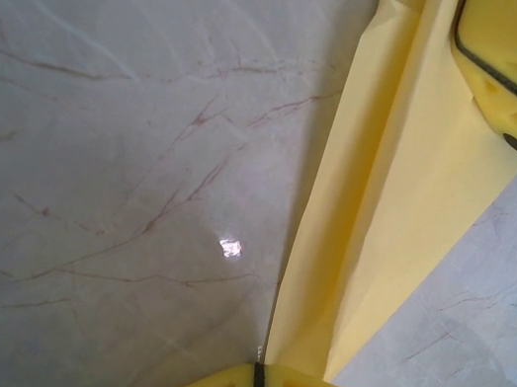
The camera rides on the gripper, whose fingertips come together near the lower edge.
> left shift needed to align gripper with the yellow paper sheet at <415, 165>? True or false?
false
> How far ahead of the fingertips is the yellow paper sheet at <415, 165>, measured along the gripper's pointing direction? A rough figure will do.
approximately 2 centimetres
